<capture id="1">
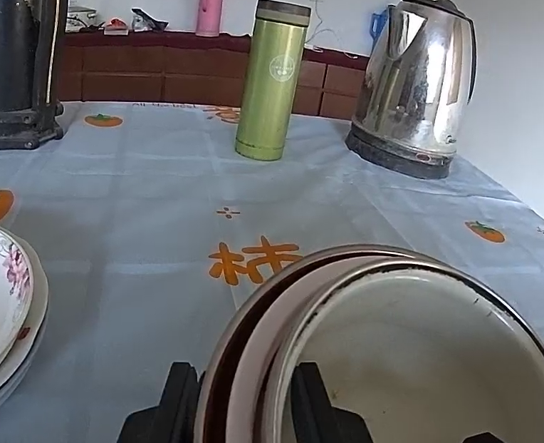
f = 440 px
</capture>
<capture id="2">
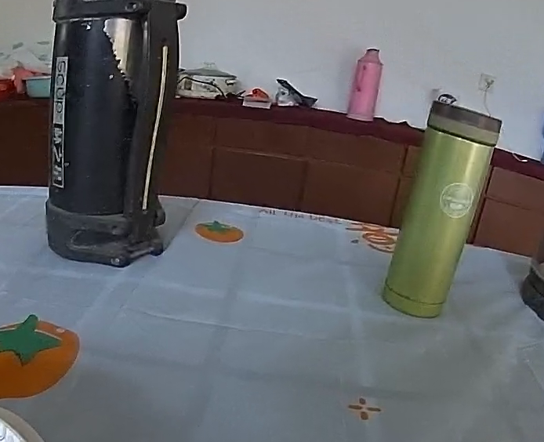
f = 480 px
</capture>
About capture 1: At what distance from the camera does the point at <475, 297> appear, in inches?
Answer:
About 5.0 inches.
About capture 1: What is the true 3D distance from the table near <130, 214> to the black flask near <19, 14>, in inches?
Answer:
About 10.7 inches.
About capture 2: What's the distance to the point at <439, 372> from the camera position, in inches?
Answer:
About 12.8 inches.
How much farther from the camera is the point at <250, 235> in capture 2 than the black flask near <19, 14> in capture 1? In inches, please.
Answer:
6.2 inches.
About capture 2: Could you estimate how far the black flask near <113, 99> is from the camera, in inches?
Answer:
About 15.4 inches.
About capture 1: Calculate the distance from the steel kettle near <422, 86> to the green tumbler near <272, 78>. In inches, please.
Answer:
About 8.2 inches.
